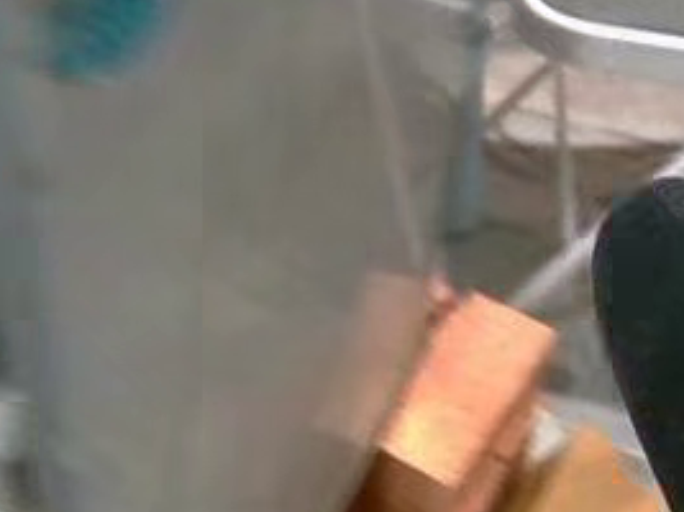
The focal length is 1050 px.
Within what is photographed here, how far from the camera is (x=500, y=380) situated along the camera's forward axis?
0.899m

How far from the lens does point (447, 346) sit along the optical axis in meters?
0.922

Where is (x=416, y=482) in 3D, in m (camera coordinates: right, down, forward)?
(0.055, 0.175, 0.832)

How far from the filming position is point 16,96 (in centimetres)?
30.2

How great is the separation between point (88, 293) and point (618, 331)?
0.963 feet

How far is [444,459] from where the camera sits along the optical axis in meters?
0.836

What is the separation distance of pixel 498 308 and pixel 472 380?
8.9 centimetres

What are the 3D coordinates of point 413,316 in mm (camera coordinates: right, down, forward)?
(55, 47, 848)

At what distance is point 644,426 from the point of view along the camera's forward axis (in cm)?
9.7

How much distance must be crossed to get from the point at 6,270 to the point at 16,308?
0.060 feet

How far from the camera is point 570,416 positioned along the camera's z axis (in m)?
1.121

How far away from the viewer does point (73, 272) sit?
1.176 ft

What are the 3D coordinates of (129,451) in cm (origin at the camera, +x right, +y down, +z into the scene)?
(-9.0, 8.3, 44.1)

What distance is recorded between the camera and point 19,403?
0.376 meters

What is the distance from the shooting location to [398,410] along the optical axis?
0.868 meters
